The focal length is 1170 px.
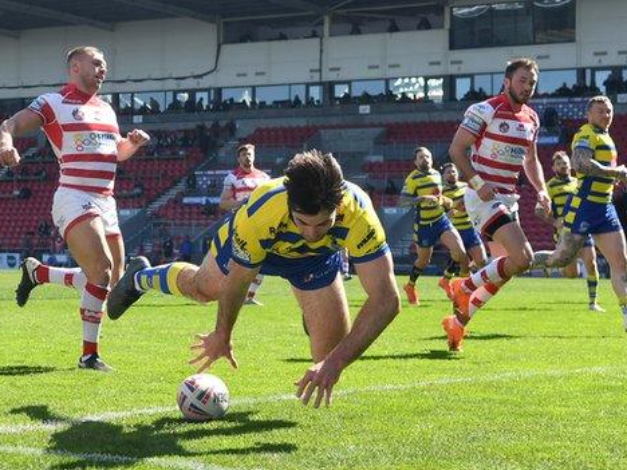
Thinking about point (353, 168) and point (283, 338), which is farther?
point (353, 168)

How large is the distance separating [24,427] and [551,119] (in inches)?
1496

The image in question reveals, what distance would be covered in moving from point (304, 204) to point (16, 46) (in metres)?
50.3

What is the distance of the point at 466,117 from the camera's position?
10.9 metres

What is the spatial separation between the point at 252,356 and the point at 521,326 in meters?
5.31

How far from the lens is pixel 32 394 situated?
712 cm

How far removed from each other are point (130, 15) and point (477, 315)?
35621 mm

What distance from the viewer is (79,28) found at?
51.5 m

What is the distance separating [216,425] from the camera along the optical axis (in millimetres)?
6033

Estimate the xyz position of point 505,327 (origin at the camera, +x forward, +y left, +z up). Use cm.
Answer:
(1385, -226, -109)

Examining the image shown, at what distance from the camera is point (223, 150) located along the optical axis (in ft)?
157

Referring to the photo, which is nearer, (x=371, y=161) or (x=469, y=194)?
(x=469, y=194)

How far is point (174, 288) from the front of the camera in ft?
24.8

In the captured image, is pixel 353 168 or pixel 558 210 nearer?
pixel 558 210

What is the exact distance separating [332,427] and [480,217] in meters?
5.37

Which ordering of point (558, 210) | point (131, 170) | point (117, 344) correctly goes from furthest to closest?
point (131, 170)
point (558, 210)
point (117, 344)

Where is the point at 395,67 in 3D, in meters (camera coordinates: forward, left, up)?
(46.08, -3.23, 6.57)

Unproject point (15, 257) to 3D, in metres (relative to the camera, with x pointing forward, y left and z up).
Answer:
(46.59, 11.95, -0.91)

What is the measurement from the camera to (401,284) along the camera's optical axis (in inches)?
1113

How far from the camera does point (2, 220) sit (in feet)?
162

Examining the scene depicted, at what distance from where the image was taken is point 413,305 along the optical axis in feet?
60.7

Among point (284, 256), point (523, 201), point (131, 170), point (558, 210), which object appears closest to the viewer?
point (284, 256)

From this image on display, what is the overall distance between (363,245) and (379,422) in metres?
1.04
